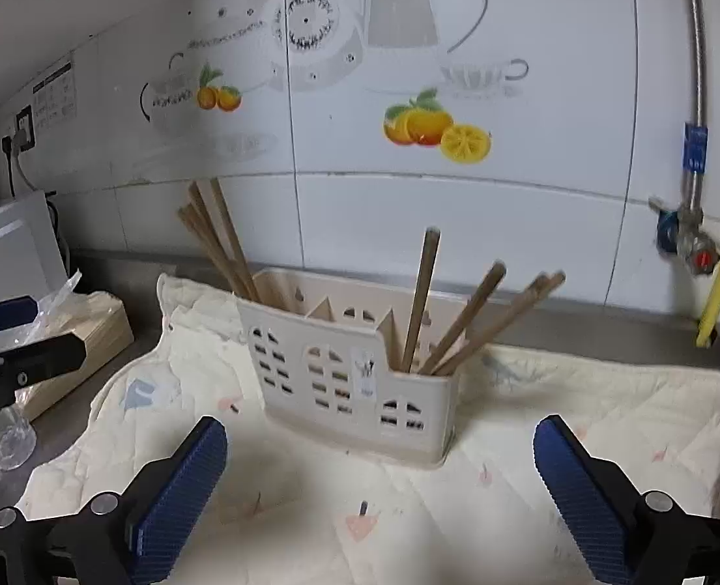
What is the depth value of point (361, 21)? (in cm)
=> Point (361, 21) sits about 31.4cm away.
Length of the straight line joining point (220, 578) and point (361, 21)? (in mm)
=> I'd say 489mm.
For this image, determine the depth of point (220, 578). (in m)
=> The camera is 0.236m from point (220, 578).
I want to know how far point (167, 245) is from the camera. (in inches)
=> 20.8in from the camera.
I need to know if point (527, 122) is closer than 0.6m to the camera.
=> yes
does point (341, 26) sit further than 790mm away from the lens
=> no
